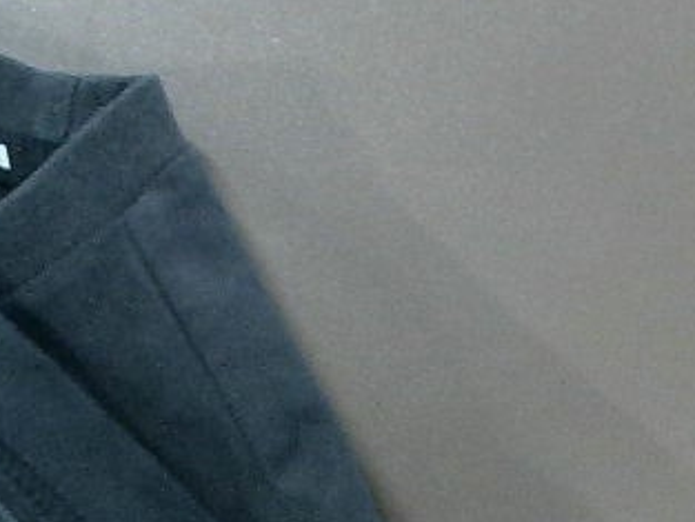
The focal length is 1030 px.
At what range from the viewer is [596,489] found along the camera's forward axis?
0.197 metres

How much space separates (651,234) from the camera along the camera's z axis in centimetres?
20.2

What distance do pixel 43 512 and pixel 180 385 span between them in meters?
0.033

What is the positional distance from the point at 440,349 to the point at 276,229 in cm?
3.9

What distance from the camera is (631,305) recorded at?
201 mm

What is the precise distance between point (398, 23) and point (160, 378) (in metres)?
0.085

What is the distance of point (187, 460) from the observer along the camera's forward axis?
0.612 ft

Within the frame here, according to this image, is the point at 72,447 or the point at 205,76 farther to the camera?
the point at 205,76

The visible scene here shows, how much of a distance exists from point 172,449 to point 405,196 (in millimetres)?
66

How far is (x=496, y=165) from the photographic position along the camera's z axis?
20.4 cm

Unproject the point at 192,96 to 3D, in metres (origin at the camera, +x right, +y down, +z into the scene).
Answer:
(-0.031, -0.033, 0.205)

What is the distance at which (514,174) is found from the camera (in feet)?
0.668

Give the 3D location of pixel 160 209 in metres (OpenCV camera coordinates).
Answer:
(-0.037, -0.010, 0.199)

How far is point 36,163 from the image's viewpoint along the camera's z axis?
0.649 feet

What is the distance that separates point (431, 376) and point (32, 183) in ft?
0.283

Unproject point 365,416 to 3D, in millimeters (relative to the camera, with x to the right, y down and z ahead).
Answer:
(3, 30, 198)

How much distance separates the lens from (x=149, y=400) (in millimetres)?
188

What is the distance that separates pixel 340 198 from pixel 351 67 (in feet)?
0.087

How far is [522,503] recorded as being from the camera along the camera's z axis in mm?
197
